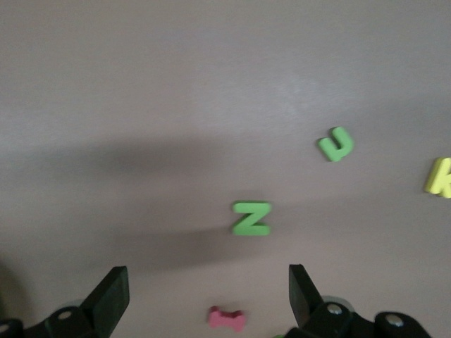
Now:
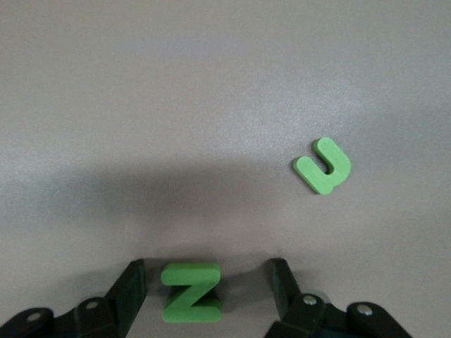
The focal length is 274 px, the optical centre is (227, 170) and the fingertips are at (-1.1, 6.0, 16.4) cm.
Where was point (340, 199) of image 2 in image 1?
[346, 165]
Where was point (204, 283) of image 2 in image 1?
[261, 211]
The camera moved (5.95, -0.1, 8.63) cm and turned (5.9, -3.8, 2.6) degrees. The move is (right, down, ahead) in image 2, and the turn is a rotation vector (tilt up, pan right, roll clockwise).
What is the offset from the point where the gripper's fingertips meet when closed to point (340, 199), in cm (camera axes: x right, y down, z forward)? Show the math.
Same point in image 1: (346, 165)
Lens distortion: small
Corrected for the turn = (346, 165) rotated by (-5.9, 3.8, -2.6) degrees = (369, 188)
Shift in x = 369 − 340 = 29 px
Pixels from centre = 369 − 227 = 142 px
Depth = (focal length × move right − pixels from centre × move ahead) ÷ shift = (274 × 5.95 − 142 × 8.63) ÷ 29 = (1630.3 − 1225.46) ÷ 29 = 404.84 ÷ 29 = 14.0 cm
Right of the camera = (x − centre x) × depth ÷ focal length = (340 − 227) × 14.0 ÷ 274 = 5.8 cm
Down from the camera = (y − centre y) × depth ÷ focal length = (199 − 170) × 14.0 ÷ 274 = 1.5 cm
Offset = (right, down, depth) − fingertips = (5.8, 1.5, 14.0) − (-1.1, 6.0, 16.4) = (6.9, -4.5, -2.4) cm
Between the fingers? no
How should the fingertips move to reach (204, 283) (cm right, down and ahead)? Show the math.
Same point in image 1: (261, 211)
Lens distortion: small
Corrected for the turn = (261, 211) rotated by (-5.9, 3.8, -2.6) degrees = (283, 239)
Shift in x = 283 − 204 = 79 px
Pixels from centre = 283 − 227 = 56 px
Depth = (focal length × move right − pixels from centre × move ahead) ÷ shift = (274 × 5.95 − 56 × 8.63) ÷ 79 = (1630.3 − 483.28) ÷ 79 = 1147.02 ÷ 79 = 14.5 cm
Right of the camera = (x − centre x) × depth ÷ focal length = (204 − 227) × 14.5 ÷ 274 = -1.2 cm
Down from the camera = (y − centre y) × depth ÷ focal length = (283 − 170) × 14.5 ÷ 274 = 6.0 cm
Offset = (right, down, depth) − fingertips = (-1.2, 6.0, 14.5) − (-1.1, 6.0, 16.4) = (-0.1, 0.0, -1.9) cm
Between the fingers? yes
